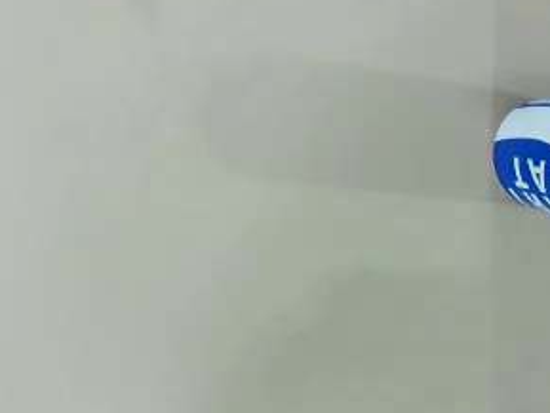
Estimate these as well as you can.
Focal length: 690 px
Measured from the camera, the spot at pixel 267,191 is 29.9 cm away.
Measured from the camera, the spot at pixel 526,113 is 28.4 cm away.
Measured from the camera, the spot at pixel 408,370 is 31.7 cm away.
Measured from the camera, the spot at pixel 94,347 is 29.9 cm away.
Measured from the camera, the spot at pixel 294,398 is 31.2 cm away.
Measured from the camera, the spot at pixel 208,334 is 30.4 cm away.
